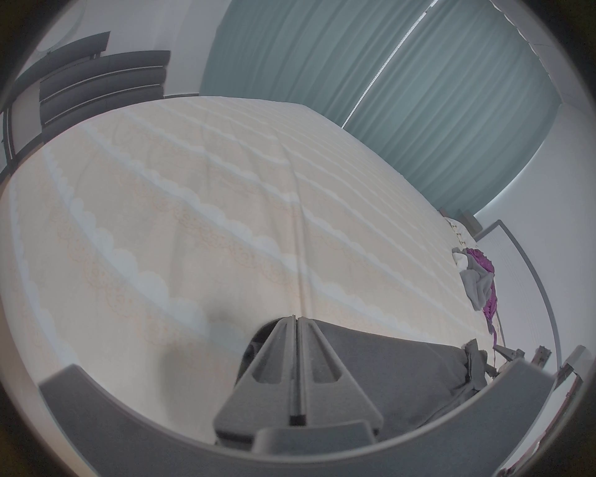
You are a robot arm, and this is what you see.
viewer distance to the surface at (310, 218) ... 19.0 centimeters
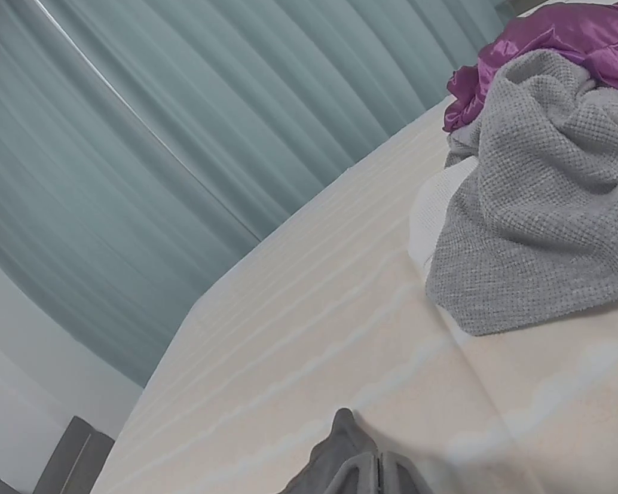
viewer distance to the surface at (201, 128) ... 141.8 centimeters
